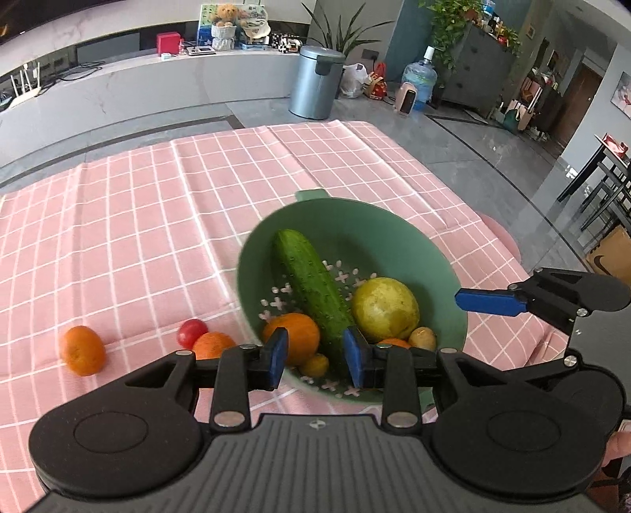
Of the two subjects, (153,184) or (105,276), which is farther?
(153,184)

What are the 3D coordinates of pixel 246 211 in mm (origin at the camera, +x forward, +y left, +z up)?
(362, 89, 65)

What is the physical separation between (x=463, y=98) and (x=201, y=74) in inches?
94.78

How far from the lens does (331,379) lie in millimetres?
246

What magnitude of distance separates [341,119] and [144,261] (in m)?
1.582

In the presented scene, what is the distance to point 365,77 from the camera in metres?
1.773

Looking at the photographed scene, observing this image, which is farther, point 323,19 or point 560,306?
point 323,19

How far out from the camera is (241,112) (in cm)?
140.9

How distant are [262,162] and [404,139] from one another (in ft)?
4.723

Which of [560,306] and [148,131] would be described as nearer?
[560,306]

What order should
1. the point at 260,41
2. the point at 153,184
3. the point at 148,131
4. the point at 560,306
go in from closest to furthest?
the point at 560,306
the point at 153,184
the point at 148,131
the point at 260,41

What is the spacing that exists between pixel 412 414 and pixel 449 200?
51.0 cm

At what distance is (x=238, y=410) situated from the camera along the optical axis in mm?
64

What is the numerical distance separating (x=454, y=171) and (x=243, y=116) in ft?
3.953

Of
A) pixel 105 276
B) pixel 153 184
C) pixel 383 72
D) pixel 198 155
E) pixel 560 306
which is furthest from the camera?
pixel 383 72

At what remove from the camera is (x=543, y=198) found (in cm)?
173.7

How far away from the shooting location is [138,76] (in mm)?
1046

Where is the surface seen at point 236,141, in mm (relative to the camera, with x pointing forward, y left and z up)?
(461, 137, 208)

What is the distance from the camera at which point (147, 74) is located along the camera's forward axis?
1070mm

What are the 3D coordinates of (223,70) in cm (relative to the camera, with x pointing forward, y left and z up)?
(128.8, 50.7, 104.3)

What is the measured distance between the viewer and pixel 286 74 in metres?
1.491

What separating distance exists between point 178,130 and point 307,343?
4.470ft

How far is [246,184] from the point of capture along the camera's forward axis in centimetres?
39.7
